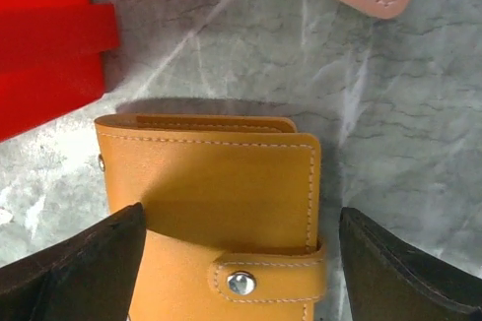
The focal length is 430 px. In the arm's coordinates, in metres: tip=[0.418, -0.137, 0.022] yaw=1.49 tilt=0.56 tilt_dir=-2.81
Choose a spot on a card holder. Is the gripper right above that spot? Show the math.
Card holder: pixel (221, 173)
Spot straight below the gripper: (239, 216)
Error right in the picture ~ -0.004 m
Error up in the picture ~ 0.018 m
Picture right, in the arm's axes = (cos(yaw), sin(yaw)) = (cos(1.49), sin(1.49)) = (0.081, 0.997)
Picture up, in the arm's axes = (-sin(yaw), cos(yaw)) = (-0.997, 0.081)
Move = error right * picture right + error up * picture up = -0.004 * (0.081, 0.997) + 0.018 * (-0.997, 0.081) = (-0.018, -0.003) m
New position = tip + move = (0.418, -0.137) + (-0.018, -0.003) = (0.400, -0.140) m
Length of the move = sqrt((-0.018)**2 + (-0.003)**2) = 0.018 m
Lined up (within 0.02 m)? 0.018 < 0.02, so yes
